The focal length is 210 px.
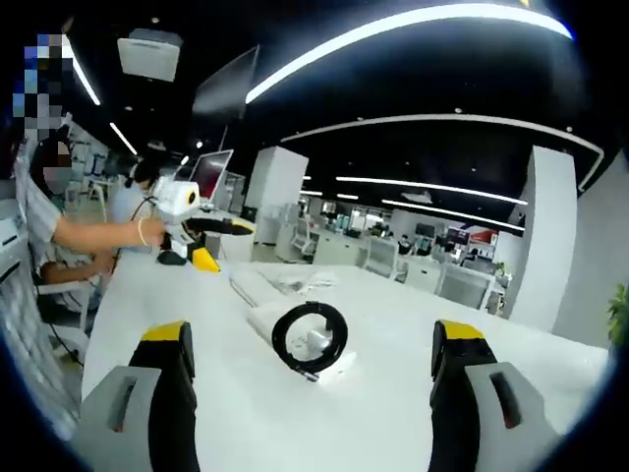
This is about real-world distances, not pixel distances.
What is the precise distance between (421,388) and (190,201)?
516mm

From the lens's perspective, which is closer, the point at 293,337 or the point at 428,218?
the point at 293,337

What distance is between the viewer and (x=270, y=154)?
4872mm

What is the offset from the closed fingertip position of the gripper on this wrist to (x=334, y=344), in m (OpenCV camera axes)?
(0.016, 0.085, 0.112)

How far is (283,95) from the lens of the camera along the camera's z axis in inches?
113.40

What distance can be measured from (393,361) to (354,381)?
10.9 cm

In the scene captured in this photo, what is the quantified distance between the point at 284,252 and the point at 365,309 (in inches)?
143.35

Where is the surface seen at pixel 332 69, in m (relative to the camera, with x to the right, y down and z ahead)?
(0.246, -2.124, 2.022)

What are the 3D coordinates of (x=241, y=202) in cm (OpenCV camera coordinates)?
(-195.9, -91.0, 536.8)

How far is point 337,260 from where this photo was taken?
2.986 meters

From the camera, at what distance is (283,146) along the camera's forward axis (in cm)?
507.5

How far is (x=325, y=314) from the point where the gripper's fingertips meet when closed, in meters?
0.117

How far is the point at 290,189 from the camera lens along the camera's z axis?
505.4cm

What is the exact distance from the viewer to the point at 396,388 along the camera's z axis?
0.240 meters

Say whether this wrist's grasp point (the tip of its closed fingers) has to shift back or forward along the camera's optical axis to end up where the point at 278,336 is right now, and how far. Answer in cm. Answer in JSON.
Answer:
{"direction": "forward", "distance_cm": 8.5}

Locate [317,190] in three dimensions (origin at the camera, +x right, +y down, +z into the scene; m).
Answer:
(0.122, -1.221, 5.521)

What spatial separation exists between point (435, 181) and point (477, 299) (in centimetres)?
379.5

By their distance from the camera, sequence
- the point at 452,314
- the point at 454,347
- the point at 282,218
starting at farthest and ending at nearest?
the point at 282,218, the point at 452,314, the point at 454,347

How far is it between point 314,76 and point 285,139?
2.310 m

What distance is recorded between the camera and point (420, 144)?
307.4 cm

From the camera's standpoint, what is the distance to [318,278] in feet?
2.233

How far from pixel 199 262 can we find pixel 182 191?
5.15 inches

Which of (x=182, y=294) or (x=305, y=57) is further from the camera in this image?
(x=305, y=57)

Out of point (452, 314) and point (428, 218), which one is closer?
point (452, 314)

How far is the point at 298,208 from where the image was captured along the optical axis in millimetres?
4311

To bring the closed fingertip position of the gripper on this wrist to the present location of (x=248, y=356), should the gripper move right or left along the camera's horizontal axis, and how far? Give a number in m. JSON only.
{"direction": "left", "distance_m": 0.111}

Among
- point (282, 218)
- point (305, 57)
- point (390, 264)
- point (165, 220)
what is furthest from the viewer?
point (282, 218)
